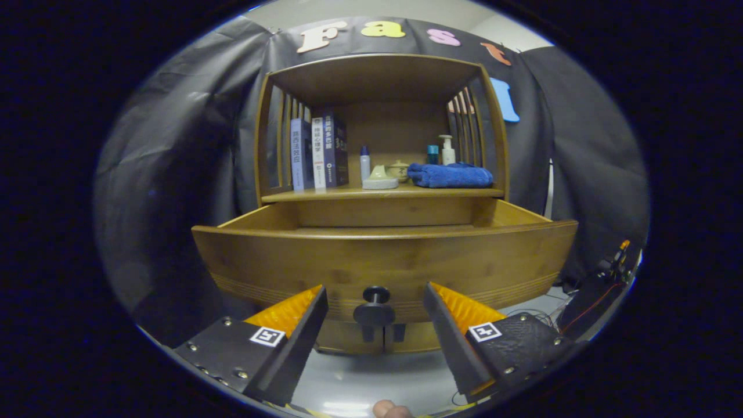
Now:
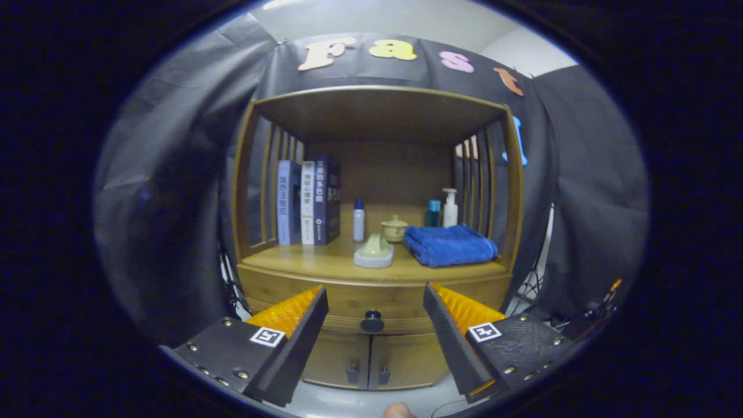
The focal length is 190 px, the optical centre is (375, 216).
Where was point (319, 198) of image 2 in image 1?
[329, 146]
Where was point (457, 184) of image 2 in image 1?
[452, 133]
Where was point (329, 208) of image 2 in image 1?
[338, 154]
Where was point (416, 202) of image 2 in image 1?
[416, 150]
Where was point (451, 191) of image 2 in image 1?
[447, 137]
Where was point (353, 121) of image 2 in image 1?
[353, 83]
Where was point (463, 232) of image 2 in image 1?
[460, 165]
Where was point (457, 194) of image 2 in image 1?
[453, 140]
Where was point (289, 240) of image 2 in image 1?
[303, 185]
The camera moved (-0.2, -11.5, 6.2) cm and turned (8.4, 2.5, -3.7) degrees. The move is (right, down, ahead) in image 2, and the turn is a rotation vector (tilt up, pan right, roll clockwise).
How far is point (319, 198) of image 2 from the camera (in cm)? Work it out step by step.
Same point in image 1: (329, 146)
Lens distortion: too large to triangulate
Depth by eye ≈ 48.2 cm
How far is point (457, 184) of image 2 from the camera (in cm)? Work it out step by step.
Same point in image 1: (452, 133)
Lens distortion: too large to triangulate
Depth by eye ≈ 60.4 cm
